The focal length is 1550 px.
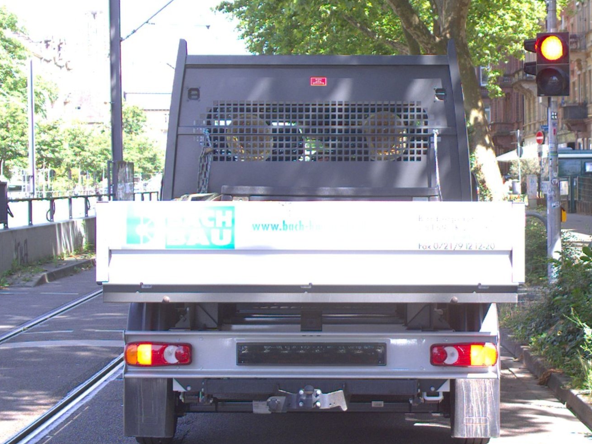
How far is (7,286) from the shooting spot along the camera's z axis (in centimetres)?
2170

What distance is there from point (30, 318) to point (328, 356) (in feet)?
32.3

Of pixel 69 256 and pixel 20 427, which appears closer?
pixel 20 427

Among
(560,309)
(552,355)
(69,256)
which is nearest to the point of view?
(552,355)

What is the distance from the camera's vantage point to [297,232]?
24.7 ft

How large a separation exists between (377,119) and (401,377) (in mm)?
2451

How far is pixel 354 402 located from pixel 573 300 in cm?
553

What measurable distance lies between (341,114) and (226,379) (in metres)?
2.50

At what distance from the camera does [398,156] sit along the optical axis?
395 inches

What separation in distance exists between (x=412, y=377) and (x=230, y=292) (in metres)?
1.09

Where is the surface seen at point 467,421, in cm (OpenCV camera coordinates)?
(91, 105, 824)

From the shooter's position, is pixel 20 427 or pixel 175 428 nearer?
pixel 175 428

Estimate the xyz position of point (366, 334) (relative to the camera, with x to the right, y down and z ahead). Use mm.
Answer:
(392, 620, 8675)

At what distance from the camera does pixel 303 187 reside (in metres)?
9.93

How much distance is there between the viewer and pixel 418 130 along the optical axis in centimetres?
997

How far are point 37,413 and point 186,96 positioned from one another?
228 cm

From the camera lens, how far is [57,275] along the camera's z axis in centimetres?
2319

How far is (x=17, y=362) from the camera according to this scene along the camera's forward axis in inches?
510

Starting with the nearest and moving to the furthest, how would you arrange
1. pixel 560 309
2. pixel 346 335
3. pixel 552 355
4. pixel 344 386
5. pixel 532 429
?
pixel 344 386
pixel 346 335
pixel 532 429
pixel 552 355
pixel 560 309

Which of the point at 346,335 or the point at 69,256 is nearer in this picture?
the point at 346,335

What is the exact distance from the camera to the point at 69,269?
2418 centimetres

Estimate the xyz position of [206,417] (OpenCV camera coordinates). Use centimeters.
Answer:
(-50, 108, 867)

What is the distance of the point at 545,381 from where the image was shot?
38.1 feet
